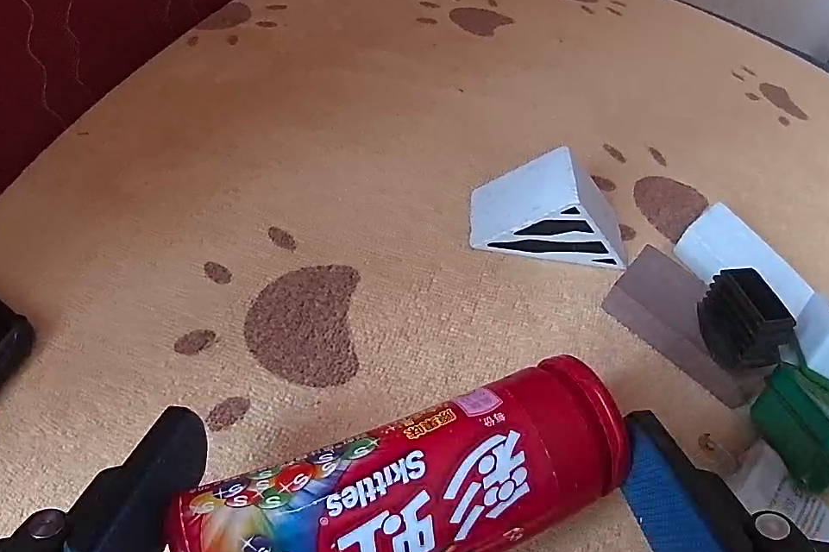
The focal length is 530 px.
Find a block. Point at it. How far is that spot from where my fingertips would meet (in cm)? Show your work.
Where the fingertips would meet: at (406, 403), depth ≈ 13.1 cm
Block: at (543, 210), depth ≈ 16.7 cm
Forward = object depth - fingertip depth = 16.7 - 13.1 = 3.6 cm
Right of the fingertips ≈ 4.4 cm
Down from the fingertips ≈ -5.2 cm
Straight-line distance = √(forward² + right² + down²) = √(3.6² + 4.4² + (-5.2)²) = 7.7 cm
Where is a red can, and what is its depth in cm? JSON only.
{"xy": [298, 548], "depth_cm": 8.0}
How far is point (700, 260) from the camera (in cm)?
17.7
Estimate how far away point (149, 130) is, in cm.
21.4
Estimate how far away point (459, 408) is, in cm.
10.3
